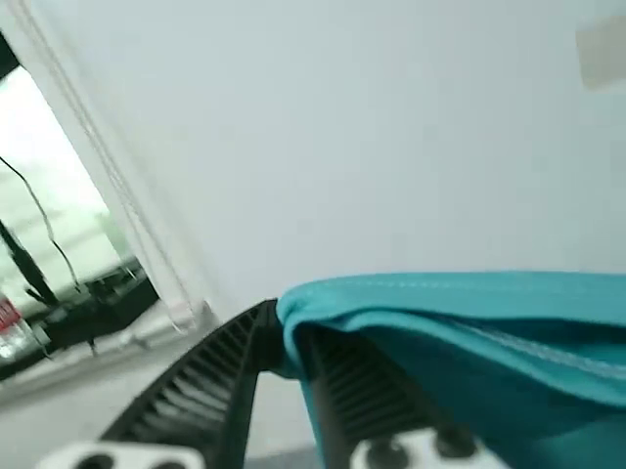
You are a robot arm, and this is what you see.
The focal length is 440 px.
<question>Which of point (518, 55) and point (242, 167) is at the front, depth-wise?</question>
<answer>point (518, 55)</answer>
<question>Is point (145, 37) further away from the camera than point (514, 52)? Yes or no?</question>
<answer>Yes.</answer>
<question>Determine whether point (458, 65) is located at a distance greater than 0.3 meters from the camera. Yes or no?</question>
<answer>Yes.</answer>
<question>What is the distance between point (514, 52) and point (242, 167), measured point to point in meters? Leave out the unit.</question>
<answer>0.354</answer>
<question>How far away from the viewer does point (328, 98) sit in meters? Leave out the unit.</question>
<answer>0.543</answer>
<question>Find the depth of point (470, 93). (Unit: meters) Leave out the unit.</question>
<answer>0.502</answer>
